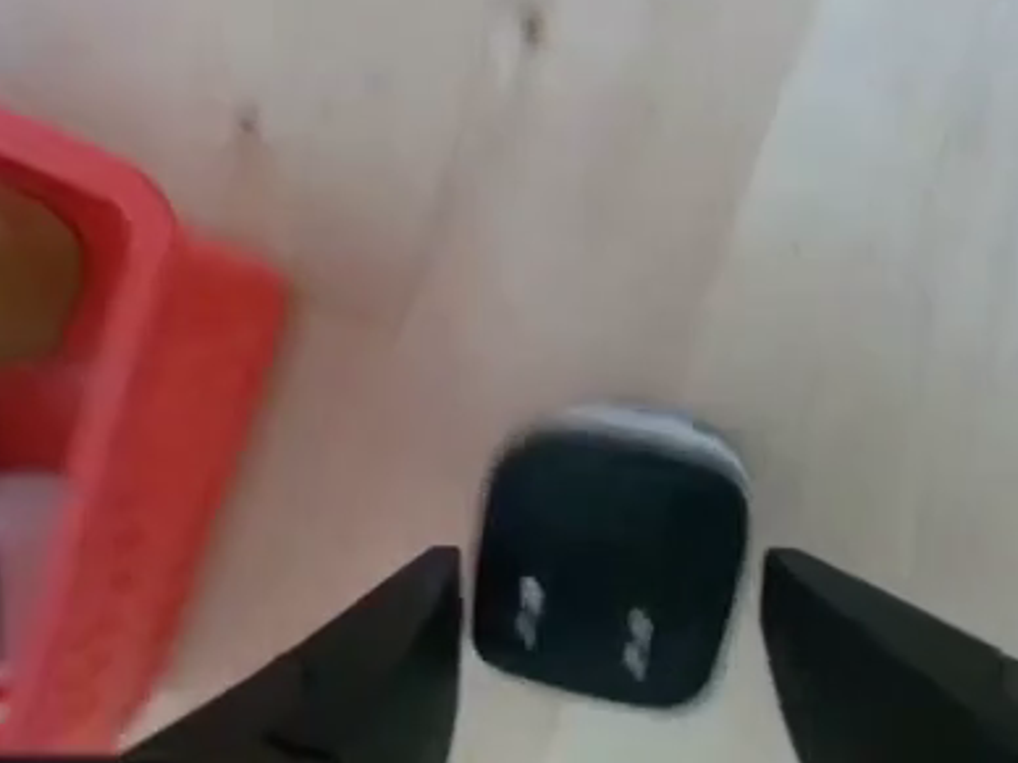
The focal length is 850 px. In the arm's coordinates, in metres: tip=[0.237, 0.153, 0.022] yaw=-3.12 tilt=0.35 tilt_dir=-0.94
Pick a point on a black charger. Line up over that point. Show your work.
Black charger: at (617, 575)
Spot straight below the gripper: (610, 577)
Error right in the picture ≈ 0.002 m
Error up in the picture ≈ 0.002 m
Picture right, in the arm's axes = (cos(yaw), sin(yaw)) = (cos(-3.12), sin(-3.12)) = (-1.000, -0.022)
Picture up, in the arm's axes = (-sin(yaw), cos(yaw)) = (0.022, -1.000)
Move = error right × picture right + error up × picture up = 0.002 × (-1.000, -0.022) + 0.002 × (0.022, -1.000) = (-0.002, -0.002) m
New position = tip + move = (0.237, 0.153) + (-0.002, -0.002) = (0.235, 0.151) m
Length of the move = √((-0.002)² + (-0.002)²) = 0.003 m
Lined up before moving (within 0.02 m)? 0.003 < 0.02, so yes
